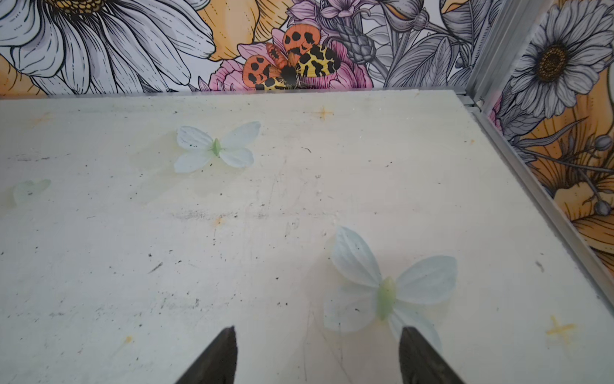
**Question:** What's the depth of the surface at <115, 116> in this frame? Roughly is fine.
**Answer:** 35 cm from the camera.

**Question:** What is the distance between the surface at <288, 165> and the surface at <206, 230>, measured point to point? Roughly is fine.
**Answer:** I'd say 11 cm.

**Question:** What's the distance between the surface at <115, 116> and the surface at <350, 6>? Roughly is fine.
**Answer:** I'd say 35 cm.

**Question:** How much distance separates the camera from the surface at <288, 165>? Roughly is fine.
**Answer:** About 28 cm from the camera.

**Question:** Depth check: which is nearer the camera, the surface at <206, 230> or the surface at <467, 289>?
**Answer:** The surface at <467, 289> is in front.

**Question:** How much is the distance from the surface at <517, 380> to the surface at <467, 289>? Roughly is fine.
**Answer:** roughly 6 cm

